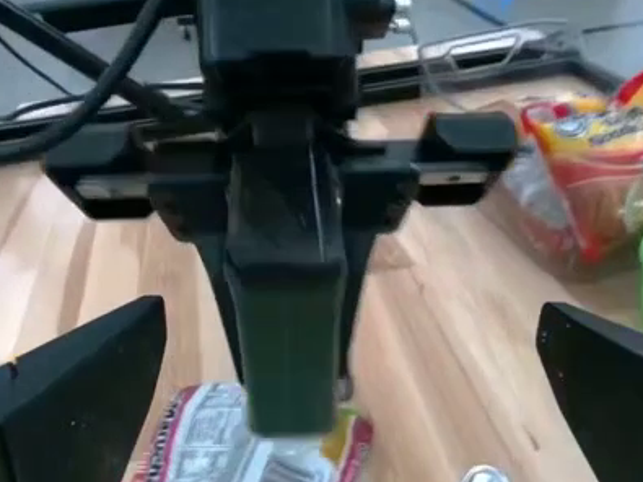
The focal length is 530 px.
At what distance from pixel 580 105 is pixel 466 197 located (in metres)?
0.24

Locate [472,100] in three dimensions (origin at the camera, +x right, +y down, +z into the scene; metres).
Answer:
(0.177, -0.165, 0.621)

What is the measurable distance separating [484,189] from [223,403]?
0.570ft

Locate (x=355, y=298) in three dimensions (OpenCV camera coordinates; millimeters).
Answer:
(13, 21, 197)

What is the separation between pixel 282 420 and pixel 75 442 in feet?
0.36

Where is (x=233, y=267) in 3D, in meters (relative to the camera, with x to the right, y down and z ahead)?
(-0.022, 0.007, 0.133)

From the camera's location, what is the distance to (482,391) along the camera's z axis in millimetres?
326

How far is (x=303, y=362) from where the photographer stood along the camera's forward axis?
0.509 feet

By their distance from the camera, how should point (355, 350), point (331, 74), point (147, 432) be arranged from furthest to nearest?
point (355, 350) > point (147, 432) > point (331, 74)

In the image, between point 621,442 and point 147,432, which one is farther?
point 147,432

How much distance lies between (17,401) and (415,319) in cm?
32.9

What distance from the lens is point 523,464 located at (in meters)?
0.29

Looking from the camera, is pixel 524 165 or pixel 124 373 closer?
pixel 124 373

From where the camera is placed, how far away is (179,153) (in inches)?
7.86

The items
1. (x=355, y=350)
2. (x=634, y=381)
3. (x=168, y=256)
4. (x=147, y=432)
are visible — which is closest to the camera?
(x=634, y=381)

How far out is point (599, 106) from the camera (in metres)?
0.41

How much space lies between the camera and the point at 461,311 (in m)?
0.38

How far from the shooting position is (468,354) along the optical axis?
1.143ft

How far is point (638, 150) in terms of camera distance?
14.26 inches

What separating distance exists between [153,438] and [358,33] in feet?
0.78

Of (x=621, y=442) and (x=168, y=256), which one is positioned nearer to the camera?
(x=621, y=442)

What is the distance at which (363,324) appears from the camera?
0.37m
